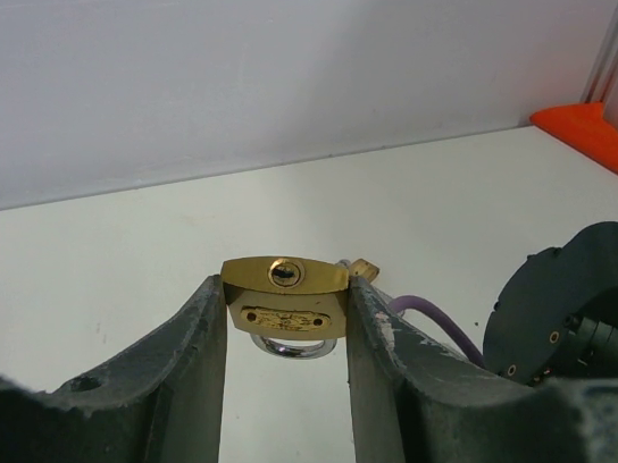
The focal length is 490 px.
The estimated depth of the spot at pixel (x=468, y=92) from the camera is 0.795m.
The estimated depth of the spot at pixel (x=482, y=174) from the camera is 0.717m.
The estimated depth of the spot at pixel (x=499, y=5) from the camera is 0.717m.
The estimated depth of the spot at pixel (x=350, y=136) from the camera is 0.770m.
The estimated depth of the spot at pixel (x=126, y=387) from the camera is 0.073m.
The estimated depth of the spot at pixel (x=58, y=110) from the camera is 0.598m.
